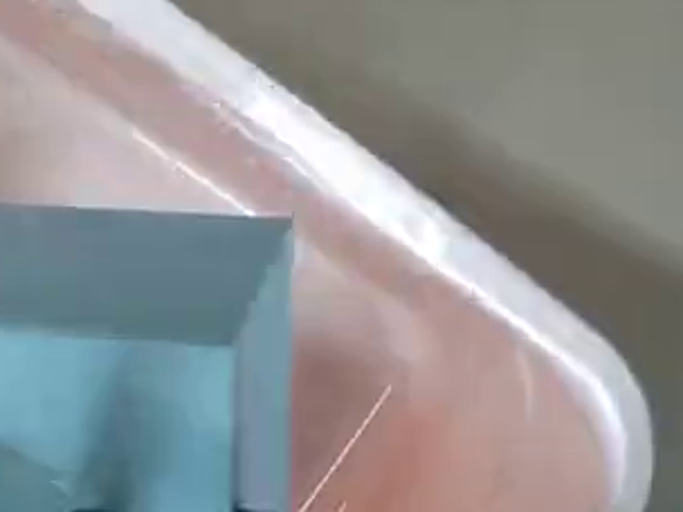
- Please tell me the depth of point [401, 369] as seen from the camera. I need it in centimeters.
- Maybe 40.8 centimeters.
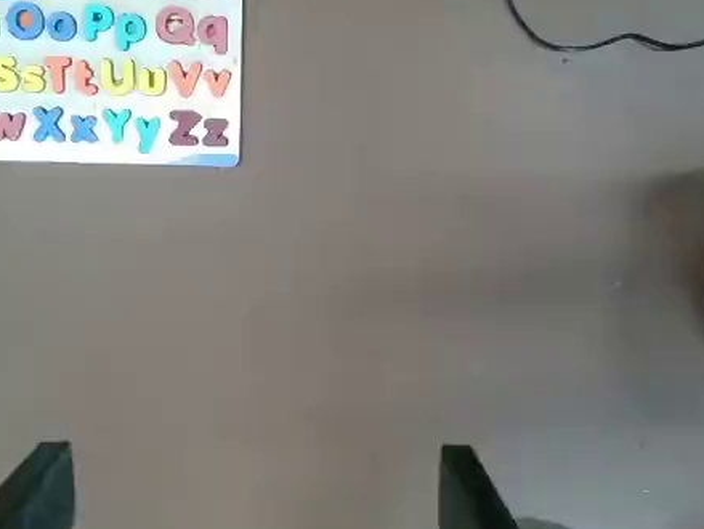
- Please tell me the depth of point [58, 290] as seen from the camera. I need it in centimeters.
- Maybe 59.6 centimeters.
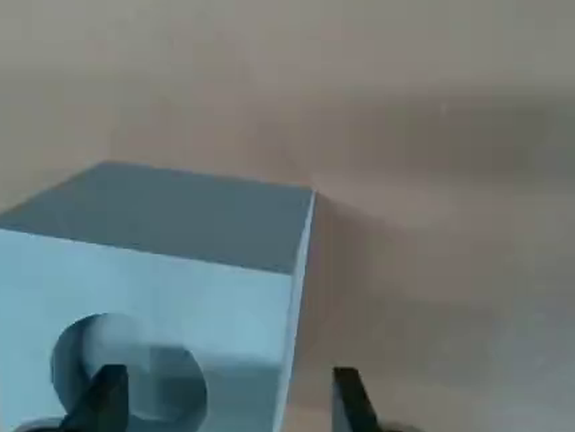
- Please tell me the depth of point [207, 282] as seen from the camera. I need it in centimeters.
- Maybe 13.8 centimeters.
